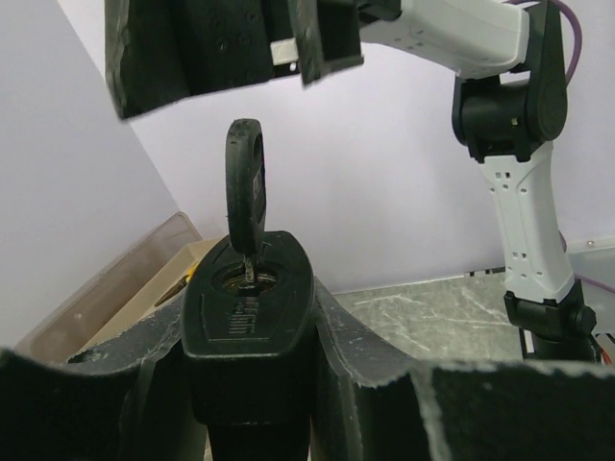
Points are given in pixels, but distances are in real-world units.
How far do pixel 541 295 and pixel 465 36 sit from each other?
1.055 ft

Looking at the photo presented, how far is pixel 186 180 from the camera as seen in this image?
993 mm

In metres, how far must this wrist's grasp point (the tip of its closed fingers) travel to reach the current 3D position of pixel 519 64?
0.38

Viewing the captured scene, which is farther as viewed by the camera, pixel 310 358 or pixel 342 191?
pixel 342 191

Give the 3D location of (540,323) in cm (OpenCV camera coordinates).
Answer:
(28.7, 11.5, 52.9)

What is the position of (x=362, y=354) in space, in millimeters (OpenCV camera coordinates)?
(10, 23, 79)

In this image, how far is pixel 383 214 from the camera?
89.3cm

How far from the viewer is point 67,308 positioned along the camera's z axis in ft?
2.38

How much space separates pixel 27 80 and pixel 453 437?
0.96m

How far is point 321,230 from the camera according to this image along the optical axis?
3.146 ft

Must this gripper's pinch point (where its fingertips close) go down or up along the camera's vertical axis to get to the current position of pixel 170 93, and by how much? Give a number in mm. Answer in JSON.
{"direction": "up", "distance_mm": 66}

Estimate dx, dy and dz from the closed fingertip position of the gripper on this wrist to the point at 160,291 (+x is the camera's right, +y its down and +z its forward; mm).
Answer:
(-286, 107, 687)

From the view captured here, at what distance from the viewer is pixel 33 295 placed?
2.291 feet

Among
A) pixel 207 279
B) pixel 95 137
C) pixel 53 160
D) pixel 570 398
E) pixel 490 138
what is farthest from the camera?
pixel 95 137

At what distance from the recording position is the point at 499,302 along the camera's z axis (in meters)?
0.76

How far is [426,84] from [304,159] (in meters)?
0.28

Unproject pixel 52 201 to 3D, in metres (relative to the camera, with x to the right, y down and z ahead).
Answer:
(-0.489, -0.056, 0.759)

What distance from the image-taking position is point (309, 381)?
89 millimetres

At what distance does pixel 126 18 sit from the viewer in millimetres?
113

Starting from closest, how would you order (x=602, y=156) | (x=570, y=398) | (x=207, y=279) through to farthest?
1. (x=570, y=398)
2. (x=207, y=279)
3. (x=602, y=156)

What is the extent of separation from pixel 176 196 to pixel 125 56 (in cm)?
96.7

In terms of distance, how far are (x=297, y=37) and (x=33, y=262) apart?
2.569 ft

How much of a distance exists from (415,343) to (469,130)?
427 mm

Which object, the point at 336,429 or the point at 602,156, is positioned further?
the point at 602,156

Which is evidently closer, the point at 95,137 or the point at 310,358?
the point at 310,358

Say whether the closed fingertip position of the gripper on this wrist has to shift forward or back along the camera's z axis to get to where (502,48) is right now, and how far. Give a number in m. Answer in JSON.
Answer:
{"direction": "forward", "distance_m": 0.233}

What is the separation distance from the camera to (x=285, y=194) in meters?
0.94
